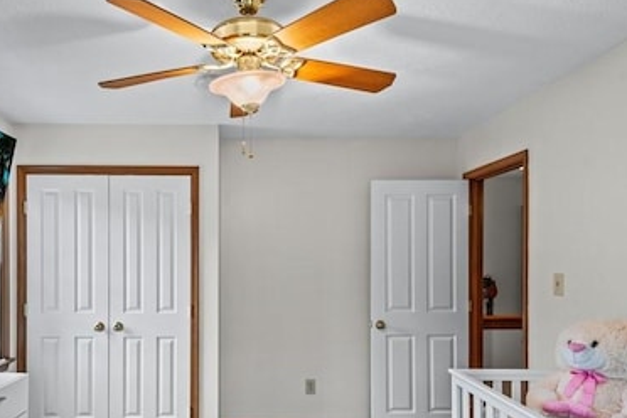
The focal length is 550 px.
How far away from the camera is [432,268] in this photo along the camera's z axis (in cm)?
404

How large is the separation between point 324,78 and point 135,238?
6.66ft

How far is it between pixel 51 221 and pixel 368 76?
2.49m

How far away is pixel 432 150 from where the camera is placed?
4347 millimetres

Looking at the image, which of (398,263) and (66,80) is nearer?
(66,80)

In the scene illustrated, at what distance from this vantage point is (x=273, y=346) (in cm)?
405

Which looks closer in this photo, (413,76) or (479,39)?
(479,39)

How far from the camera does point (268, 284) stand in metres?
4.08

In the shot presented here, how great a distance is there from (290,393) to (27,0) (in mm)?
3145

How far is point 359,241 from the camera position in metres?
4.20

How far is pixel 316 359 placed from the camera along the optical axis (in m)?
4.08

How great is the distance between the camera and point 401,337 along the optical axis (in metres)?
3.97

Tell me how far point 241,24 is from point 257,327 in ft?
8.90

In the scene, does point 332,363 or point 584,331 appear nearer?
point 584,331

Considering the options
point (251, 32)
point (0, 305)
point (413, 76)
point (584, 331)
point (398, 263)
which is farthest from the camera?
point (398, 263)

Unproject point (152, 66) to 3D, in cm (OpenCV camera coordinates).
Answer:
(-74, -65, 248)

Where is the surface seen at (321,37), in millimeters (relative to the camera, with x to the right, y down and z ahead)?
(14, -517, 1733)

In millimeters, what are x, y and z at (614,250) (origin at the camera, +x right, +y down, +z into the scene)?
(1266, 187, 2499)

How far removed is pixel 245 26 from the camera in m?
1.79

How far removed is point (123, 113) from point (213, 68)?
1.66 meters

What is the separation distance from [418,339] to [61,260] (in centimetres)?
257

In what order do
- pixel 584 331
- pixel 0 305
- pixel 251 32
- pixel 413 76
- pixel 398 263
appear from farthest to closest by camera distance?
1. pixel 398 263
2. pixel 0 305
3. pixel 413 76
4. pixel 584 331
5. pixel 251 32

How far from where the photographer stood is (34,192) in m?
3.51
